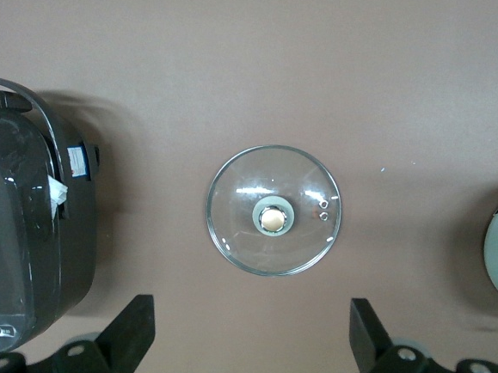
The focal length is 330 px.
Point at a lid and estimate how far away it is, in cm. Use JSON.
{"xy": [273, 210], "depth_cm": 54.7}
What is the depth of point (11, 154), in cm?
42.6
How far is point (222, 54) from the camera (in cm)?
56.3
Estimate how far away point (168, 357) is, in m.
0.652
